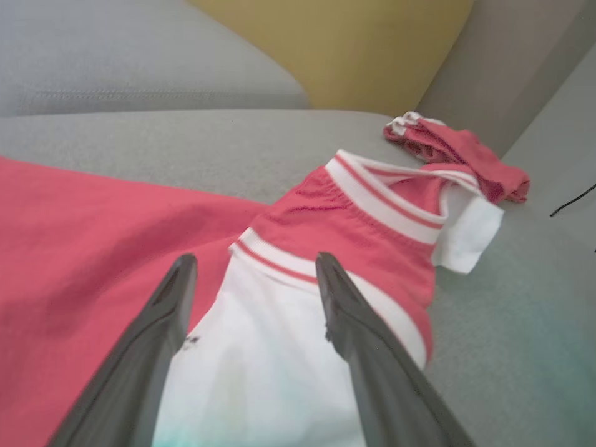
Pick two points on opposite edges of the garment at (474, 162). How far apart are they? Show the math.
Physical size ≈ 19.0 cm
Edge pixels: (398, 117), (527, 194)
Size in pixels = √((527 - 398)² + (194 - 117)²) = 150 px
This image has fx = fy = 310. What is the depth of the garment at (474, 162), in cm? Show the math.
Distance = focal length · physical size / size in pixels = 310 · 19.0 / 150 = 39.3 cm
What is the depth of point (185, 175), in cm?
23.6
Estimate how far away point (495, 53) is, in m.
0.628
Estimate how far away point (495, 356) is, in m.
0.210
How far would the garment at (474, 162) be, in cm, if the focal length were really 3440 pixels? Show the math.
Distance = focal length · physical size / size in pixels = 3440 · 19.0 / 150 = 435.7 cm
